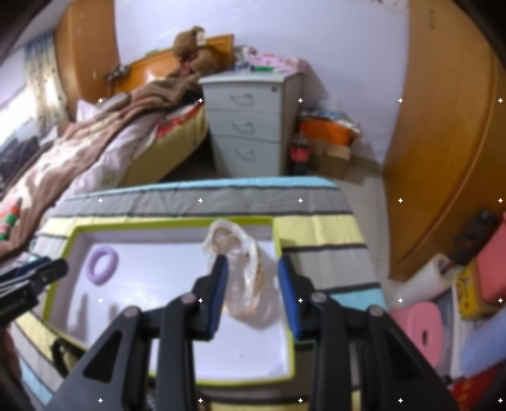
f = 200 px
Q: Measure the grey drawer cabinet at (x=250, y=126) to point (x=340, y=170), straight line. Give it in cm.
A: 57.4 cm
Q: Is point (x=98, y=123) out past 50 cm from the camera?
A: yes
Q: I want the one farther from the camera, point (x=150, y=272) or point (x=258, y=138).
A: point (x=258, y=138)
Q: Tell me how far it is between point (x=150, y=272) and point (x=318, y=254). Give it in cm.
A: 18.5 cm
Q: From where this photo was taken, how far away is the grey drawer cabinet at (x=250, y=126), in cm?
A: 83.7 cm
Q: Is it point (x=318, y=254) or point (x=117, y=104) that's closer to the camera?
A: point (x=318, y=254)
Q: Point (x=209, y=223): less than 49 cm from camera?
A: yes
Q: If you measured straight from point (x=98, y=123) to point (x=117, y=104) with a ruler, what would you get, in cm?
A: 19.6 cm
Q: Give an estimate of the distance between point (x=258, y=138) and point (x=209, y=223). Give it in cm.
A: 76.4 cm
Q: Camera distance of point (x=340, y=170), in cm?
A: 102.5 cm
